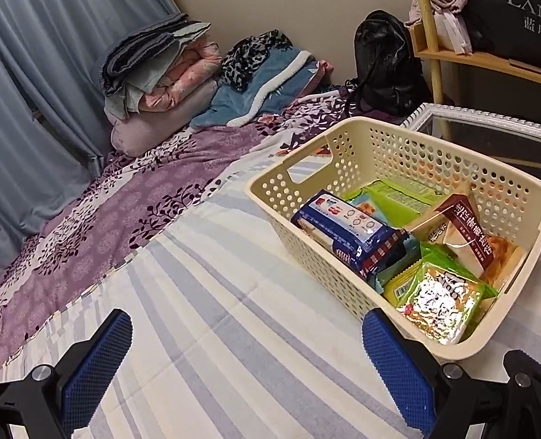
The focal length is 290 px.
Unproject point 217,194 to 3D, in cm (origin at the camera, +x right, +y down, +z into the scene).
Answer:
(-11.2, -5.4, 61.1)

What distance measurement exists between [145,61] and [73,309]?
39.38 inches

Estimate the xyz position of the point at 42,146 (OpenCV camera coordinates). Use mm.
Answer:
(-1078, -369, 1025)

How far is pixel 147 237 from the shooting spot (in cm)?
71.1

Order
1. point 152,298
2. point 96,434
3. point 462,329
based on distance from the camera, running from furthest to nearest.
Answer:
1. point 152,298
2. point 96,434
3. point 462,329

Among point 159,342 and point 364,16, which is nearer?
point 159,342

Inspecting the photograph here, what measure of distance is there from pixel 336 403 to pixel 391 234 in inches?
5.99

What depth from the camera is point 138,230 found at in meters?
0.76

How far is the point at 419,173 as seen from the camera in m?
0.31

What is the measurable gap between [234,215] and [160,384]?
305 millimetres

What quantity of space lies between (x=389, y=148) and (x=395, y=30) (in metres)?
0.54

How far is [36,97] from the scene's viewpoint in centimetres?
92.2

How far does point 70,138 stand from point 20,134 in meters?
0.28

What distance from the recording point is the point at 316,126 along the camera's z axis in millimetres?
851

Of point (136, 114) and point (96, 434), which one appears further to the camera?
point (136, 114)

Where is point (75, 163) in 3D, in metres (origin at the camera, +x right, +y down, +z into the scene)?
(-0.940, -0.285, 1.155)

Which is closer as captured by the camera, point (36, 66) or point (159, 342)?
point (159, 342)

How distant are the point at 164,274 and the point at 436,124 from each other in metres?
0.61

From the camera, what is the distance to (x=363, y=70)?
76.5cm

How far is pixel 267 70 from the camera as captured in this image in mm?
1068

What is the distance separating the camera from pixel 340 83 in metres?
1.10

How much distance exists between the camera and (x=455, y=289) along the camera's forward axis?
17.2cm

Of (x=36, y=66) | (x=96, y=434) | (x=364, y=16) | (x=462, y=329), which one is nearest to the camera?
(x=462, y=329)
